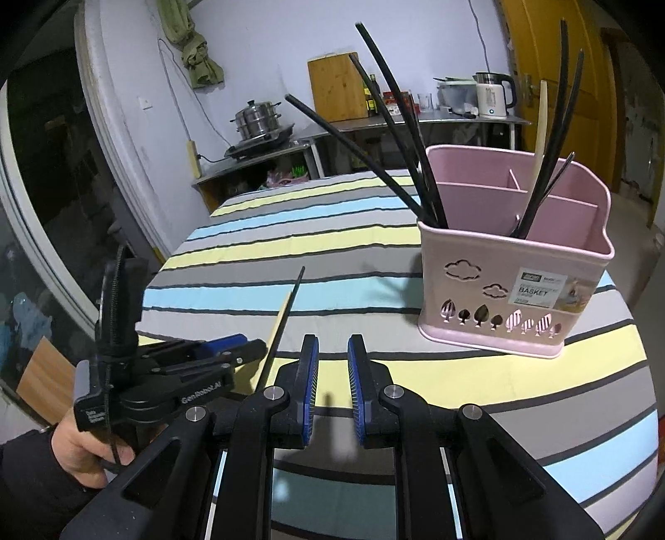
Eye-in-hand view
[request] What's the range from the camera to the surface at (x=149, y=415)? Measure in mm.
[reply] 103 millimetres
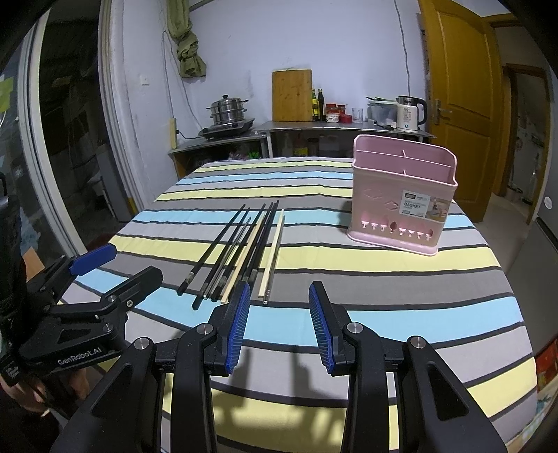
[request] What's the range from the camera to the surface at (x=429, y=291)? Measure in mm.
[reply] 202 millimetres
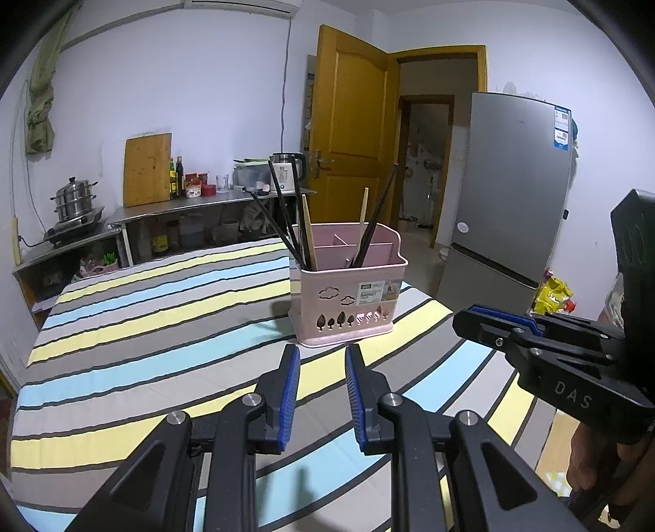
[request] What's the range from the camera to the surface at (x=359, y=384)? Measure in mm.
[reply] 86 millimetres
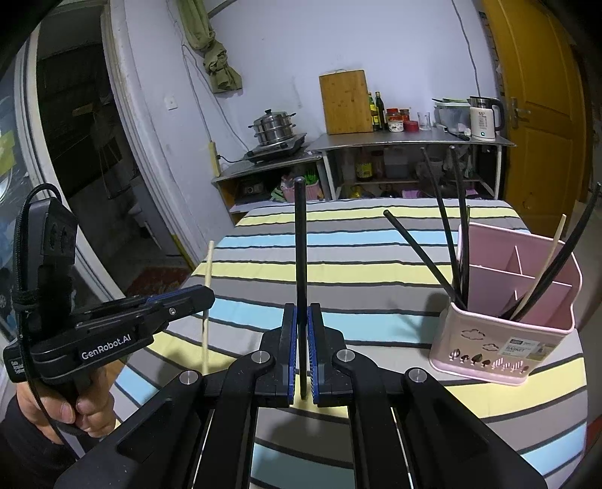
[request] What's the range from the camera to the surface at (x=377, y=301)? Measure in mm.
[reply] 317 millimetres
